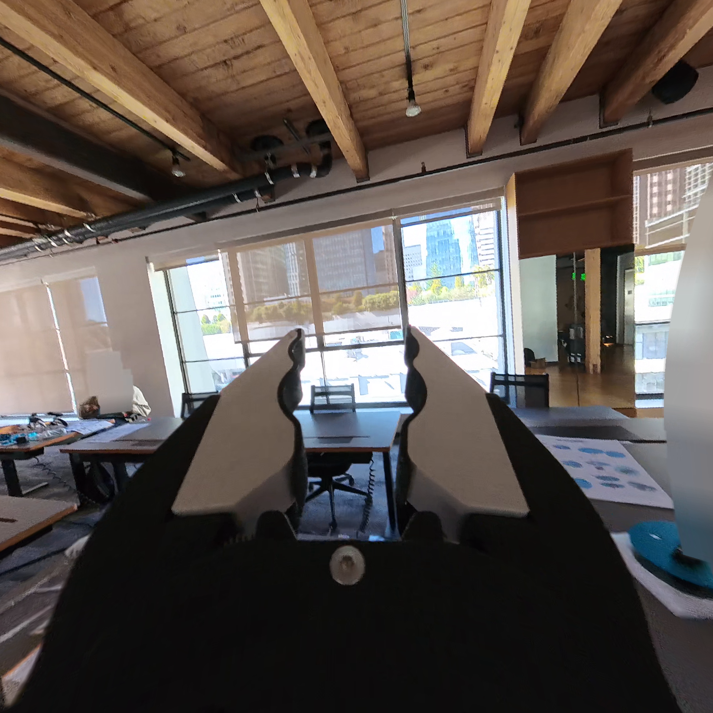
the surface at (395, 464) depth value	305.0 centimeters.
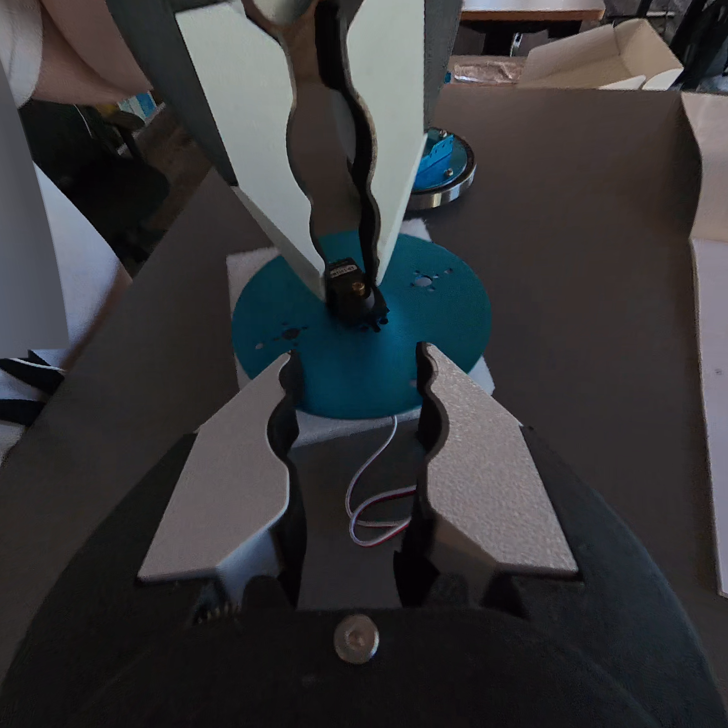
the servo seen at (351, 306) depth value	16.2 centimeters.
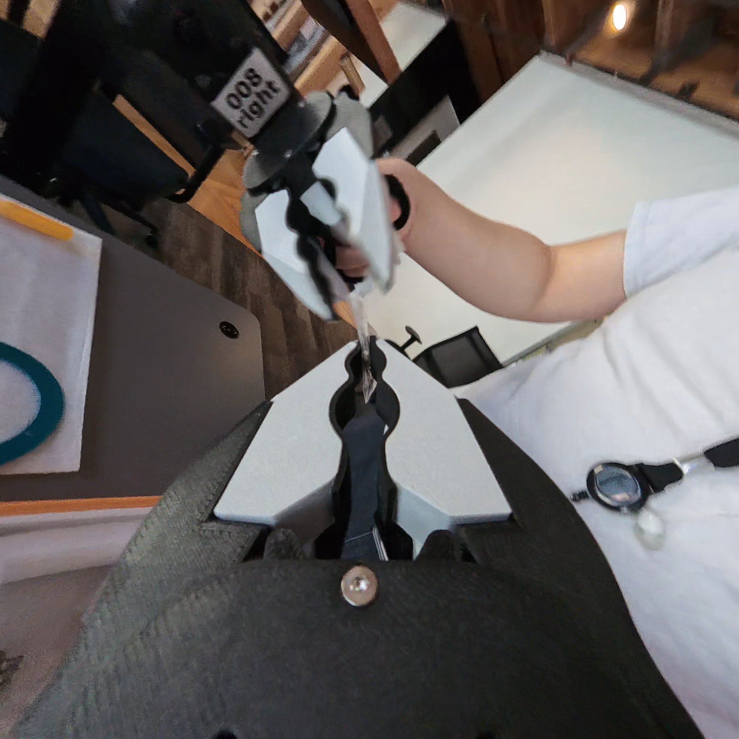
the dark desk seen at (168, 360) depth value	39.1 centimeters.
